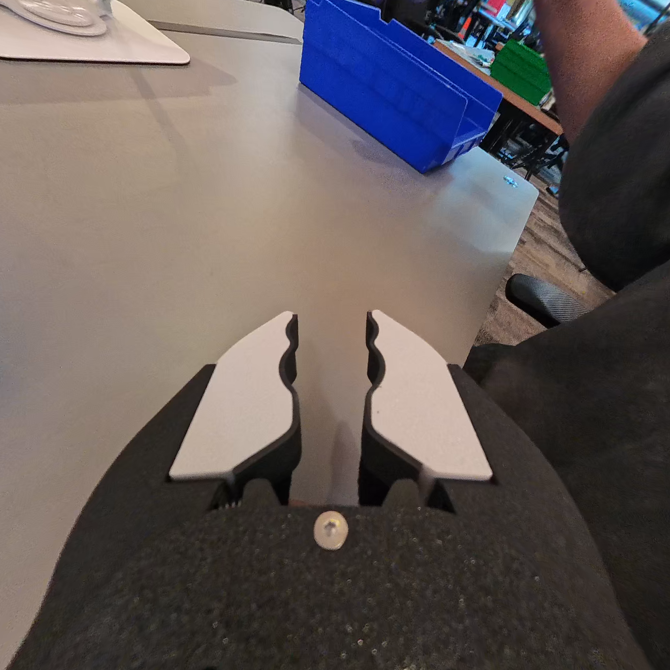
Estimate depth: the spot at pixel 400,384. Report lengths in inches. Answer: From the viewpoint of this photo, the spot at pixel 400,384 is 3.3 in away.
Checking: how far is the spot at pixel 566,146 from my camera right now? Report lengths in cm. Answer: From where the picture was taken, the spot at pixel 566,146 is about 299.1 cm away.
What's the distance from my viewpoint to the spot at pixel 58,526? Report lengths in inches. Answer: The camera is separated from the spot at pixel 58,526 by 4.6 in.
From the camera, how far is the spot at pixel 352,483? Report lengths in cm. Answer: The spot at pixel 352,483 sits 16.4 cm from the camera.
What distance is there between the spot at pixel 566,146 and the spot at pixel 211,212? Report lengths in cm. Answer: The 3D distance between the spot at pixel 566,146 and the spot at pixel 211,212 comes to 421.6 cm.
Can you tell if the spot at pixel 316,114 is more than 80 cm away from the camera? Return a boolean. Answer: false
